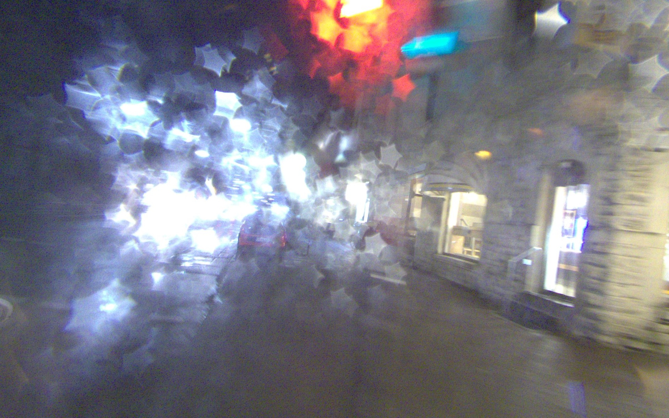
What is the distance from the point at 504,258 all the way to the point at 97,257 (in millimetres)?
8901

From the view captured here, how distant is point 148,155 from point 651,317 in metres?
50.2

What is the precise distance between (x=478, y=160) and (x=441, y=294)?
3.46 meters

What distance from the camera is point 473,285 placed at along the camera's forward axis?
331 inches

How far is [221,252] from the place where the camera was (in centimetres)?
1127

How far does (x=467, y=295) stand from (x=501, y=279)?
2.58 feet

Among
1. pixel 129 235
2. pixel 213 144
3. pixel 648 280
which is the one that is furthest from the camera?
pixel 213 144

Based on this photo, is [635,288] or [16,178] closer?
[635,288]

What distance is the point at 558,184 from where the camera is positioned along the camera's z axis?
6543 mm

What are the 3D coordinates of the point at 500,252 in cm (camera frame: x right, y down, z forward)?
(364, 72, 763)

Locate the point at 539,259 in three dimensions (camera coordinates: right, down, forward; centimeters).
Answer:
(388, 76, 655)

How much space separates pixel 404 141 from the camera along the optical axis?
188cm

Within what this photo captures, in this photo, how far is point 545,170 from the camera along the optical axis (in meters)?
6.61

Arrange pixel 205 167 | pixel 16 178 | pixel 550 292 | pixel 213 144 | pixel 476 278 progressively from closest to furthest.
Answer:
pixel 550 292, pixel 476 278, pixel 16 178, pixel 213 144, pixel 205 167

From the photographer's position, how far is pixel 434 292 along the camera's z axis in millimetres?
7541

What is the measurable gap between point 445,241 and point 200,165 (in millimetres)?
59318

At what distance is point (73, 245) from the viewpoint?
8.55 meters

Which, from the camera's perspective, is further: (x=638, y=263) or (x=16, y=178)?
(x=16, y=178)

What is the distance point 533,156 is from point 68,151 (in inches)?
2074

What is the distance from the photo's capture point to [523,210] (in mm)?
7055

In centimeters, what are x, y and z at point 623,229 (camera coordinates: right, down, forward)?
(418, 15, 499)

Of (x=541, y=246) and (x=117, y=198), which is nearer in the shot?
(x=541, y=246)

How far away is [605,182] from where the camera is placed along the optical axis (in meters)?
5.33
